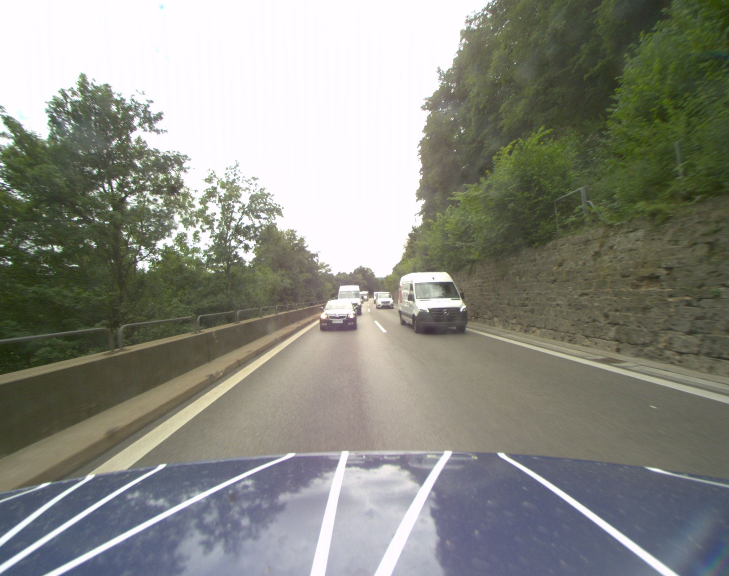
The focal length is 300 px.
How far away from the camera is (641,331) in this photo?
6.82 m

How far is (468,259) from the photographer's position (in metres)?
17.2

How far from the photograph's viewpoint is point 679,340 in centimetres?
602

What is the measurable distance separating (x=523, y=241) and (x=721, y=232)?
6.51 metres

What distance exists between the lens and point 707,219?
618 centimetres

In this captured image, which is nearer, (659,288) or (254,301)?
(659,288)

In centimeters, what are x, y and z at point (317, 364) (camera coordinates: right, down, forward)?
(-124, 195, 762)

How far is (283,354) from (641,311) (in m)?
8.75

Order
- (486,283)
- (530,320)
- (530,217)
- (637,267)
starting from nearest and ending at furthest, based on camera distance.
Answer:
(637,267) < (530,320) < (530,217) < (486,283)

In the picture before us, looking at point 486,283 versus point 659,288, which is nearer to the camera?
point 659,288

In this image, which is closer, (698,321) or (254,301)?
(698,321)

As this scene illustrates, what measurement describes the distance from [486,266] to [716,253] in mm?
9576

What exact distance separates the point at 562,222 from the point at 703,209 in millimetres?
4274

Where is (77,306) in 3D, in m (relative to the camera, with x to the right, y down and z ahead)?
(-8.73, 0.58, 8.64)

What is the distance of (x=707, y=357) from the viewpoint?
5.51 meters

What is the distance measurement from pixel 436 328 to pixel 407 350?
5.41 m

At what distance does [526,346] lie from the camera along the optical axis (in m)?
9.51

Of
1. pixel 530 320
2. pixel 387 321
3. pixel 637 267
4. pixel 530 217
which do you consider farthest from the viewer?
pixel 387 321

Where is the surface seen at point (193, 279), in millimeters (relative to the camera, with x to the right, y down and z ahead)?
(-11917, -546, 20266)

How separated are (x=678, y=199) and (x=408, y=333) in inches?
339

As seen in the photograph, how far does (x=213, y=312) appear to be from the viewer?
69.9ft

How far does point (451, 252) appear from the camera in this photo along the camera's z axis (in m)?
19.9

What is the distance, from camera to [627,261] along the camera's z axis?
7607mm
